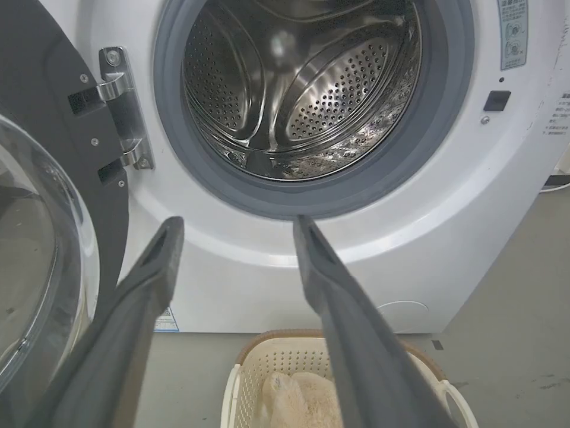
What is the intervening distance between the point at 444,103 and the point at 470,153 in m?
0.081

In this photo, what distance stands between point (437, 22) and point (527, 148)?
0.181m

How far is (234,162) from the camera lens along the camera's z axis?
18.27 inches

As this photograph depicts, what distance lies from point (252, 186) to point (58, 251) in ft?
0.863

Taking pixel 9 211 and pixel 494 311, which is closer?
pixel 9 211

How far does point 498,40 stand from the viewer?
29.6cm

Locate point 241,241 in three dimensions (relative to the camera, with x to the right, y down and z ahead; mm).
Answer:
(-68, 42, 444)

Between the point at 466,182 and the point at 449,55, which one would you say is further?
the point at 466,182

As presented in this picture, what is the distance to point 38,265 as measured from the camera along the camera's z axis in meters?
0.238

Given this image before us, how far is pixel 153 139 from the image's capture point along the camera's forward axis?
1.093 ft

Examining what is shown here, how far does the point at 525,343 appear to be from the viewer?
0.636 metres

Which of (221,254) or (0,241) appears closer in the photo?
(0,241)

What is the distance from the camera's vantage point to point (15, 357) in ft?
0.756

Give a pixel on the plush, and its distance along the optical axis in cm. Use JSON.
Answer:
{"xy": [294, 401], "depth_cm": 38.2}

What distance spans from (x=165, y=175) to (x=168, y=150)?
37mm

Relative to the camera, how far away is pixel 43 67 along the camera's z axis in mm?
196

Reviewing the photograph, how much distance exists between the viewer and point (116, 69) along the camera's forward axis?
0.276m

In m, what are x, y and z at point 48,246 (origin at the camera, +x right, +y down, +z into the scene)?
(-0.215, 0.031, 0.237)
